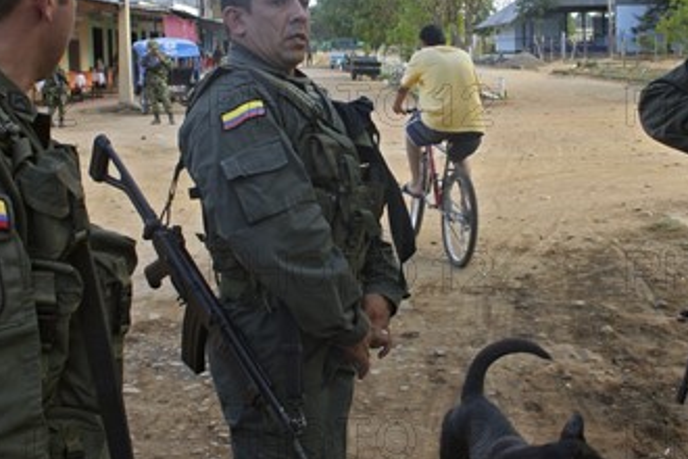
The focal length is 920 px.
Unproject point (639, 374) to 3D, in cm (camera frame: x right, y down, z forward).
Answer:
(151, 74, 470)

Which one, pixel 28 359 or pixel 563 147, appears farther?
pixel 563 147

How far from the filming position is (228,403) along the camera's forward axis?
2454 mm

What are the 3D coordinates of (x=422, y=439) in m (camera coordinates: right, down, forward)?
(0.35, 0.92, 4.14)

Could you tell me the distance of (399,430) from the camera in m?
4.21

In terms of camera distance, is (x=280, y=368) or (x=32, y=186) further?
(x=280, y=368)

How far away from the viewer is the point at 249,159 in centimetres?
223

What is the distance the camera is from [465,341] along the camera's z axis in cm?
530

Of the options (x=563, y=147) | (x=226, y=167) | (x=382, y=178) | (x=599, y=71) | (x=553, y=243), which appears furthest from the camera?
(x=599, y=71)

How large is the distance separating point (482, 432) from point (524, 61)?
56.7 m

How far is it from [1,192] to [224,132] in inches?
35.2

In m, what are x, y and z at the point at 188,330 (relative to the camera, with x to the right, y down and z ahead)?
(-0.43, 0.28, 2.65)

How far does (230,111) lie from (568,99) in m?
24.7

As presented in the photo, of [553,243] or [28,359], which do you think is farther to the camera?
[553,243]

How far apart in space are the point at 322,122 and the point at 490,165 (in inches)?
409

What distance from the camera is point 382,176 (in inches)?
104

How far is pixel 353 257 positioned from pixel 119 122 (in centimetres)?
2011

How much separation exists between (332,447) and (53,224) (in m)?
1.13

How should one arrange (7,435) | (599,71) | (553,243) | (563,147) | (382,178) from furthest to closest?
1. (599,71)
2. (563,147)
3. (553,243)
4. (382,178)
5. (7,435)

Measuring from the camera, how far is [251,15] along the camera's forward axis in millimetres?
2529

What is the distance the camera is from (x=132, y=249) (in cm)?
197

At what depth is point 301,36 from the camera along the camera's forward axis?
255 centimetres

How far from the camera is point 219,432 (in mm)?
4258
